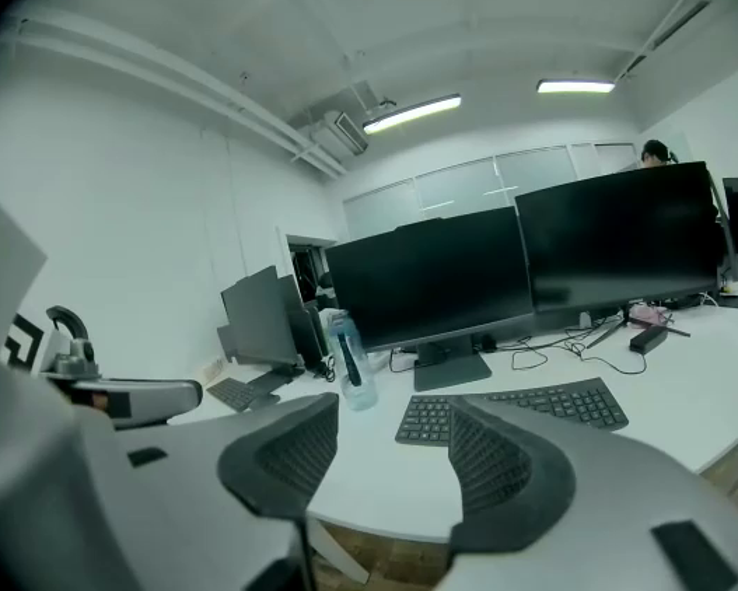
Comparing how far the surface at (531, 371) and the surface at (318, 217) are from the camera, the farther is the surface at (318, 217).
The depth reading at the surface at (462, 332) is 54 cm.
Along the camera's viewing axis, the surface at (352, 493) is 27 cm out.
